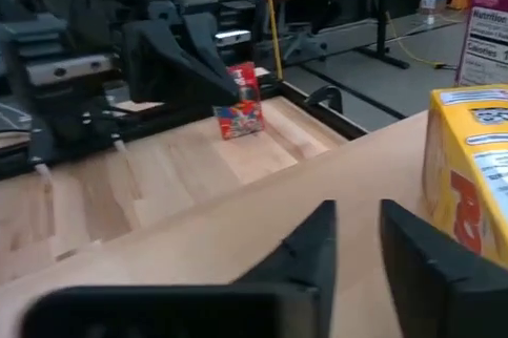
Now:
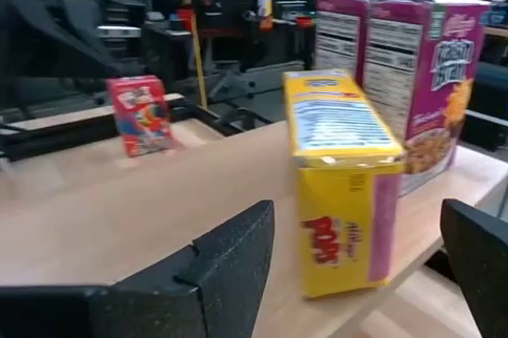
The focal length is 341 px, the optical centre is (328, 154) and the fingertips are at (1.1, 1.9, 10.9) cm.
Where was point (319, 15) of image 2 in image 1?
[475, 12]
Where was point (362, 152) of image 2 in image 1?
out of view
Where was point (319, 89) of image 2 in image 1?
[497, 129]
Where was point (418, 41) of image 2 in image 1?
out of view
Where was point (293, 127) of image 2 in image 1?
[494, 207]
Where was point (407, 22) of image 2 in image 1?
out of view
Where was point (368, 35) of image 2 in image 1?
out of view
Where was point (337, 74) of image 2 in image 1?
[504, 95]
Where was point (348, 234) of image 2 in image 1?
out of view
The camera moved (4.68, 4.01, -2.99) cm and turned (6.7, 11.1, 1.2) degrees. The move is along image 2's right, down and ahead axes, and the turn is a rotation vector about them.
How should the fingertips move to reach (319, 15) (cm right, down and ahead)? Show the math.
Same point in image 1: (475, 12)
Lens distortion: small
Without the rotation = (475, 12) rotated by (-6.7, -11.1, -1.2) degrees = (395, 62)
Parallax in x = 395 - 319 = 76 px
Pixels from centre = 395 - 328 = 67 px
Depth = (focal length * move right - pixels from centre * move ahead) / parallax = (341 * 4.68 - 67 * (-2.99)) / 76 = (1595.88 - (-200.33)) / 76 = 1796.21 / 76 = 23.6 cm
Right of the camera = (x - centre x) * depth / focal length = (319 - 328) * 23.6 / 341 = -0.6 cm
Down from the camera = (y - centre y) * depth / focal length = (15 - 154) * 23.6 / 341 = -9.6 cm
From the fingertips = (right, down, depth) - fingertips = (-0.6, -9.6, 23.6) - (1.1, 1.9, 10.9) = (-1.7, -11.5, 12.7) cm
Would the fingertips close on that exact spot? no
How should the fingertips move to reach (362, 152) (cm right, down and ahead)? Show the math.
Same point in image 1: out of view, so can't triangulate
Estimated depth: about 12.3 cm
Right of the camera = (x - centre x) * depth / focal length = (362 - 328) * 12.3 / 341 = 1.2 cm
Down from the camera = (y - centre y) * depth / focal length = (152 - 154) * 12.3 / 341 = -0.1 cm
From the fingertips = (right, down, depth) - fingertips = (1.2, -0.1, 12.3) - (1.1, 1.9, 10.9) = (0.1, -2.0, 1.4) cm
Would the fingertips close on that exact spot? no
